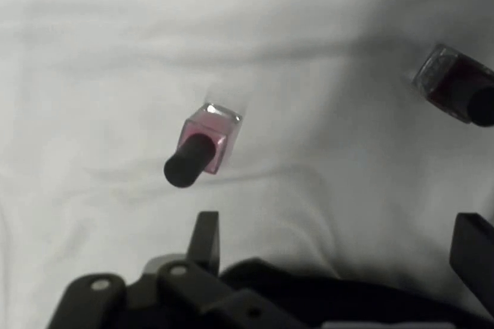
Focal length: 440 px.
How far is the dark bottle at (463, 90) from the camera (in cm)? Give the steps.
Real span ~ 2.9 cm
Opposite edges: (449, 114), (481, 63)
Span in pixels = sqrt((481 - 449)**2 + (114 - 63)**2) = 60 px
Depth = focal length * real span / span in pixels = 440 * 2.9 / 60 = 21.3 cm
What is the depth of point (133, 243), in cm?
33.1
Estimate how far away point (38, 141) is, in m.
0.319
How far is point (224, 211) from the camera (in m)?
0.309
